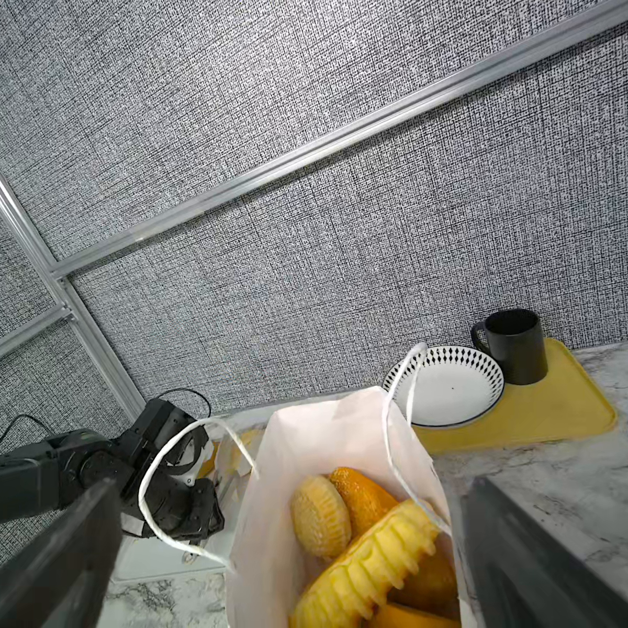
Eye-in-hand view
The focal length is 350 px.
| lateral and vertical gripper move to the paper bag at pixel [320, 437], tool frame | right 32 mm and down 196 mm |
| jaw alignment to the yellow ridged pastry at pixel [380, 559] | right 71 mm and down 204 mm |
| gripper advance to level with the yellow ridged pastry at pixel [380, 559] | 103 mm |
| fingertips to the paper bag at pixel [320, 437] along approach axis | 214 mm |
